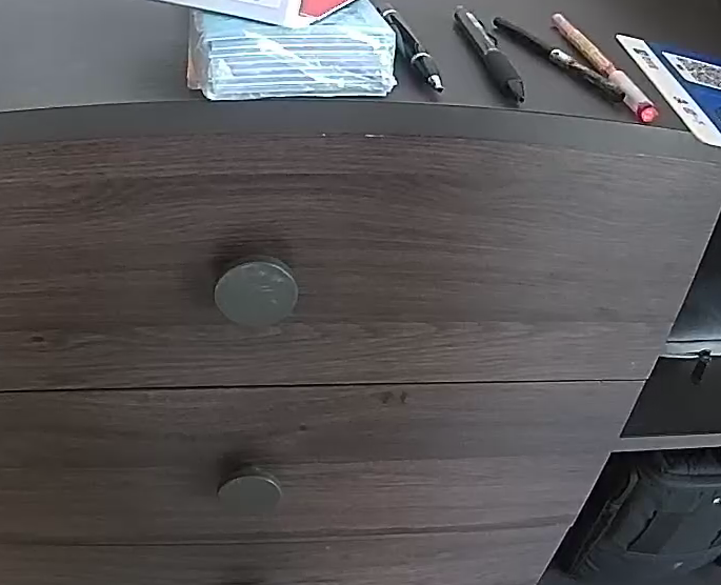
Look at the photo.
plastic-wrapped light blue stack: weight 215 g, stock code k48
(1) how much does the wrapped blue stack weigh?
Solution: 215 g
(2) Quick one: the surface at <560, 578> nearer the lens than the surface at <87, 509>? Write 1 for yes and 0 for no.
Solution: 0
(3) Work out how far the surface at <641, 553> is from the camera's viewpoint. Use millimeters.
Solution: 719
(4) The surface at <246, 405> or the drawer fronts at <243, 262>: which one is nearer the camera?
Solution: drawer fronts at <243, 262>
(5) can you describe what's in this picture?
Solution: a dark wood-grain chest of drawers with round knobs, with a few pens, a plastic-wrapped light blue stack and some cards or papers on top, and a dark bag in an open space at the lower right.
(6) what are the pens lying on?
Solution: the top of the dark wooden drawer unit
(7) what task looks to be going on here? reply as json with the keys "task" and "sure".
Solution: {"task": "unclear, possibly opening a drawer or picking up something from the top", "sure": false}
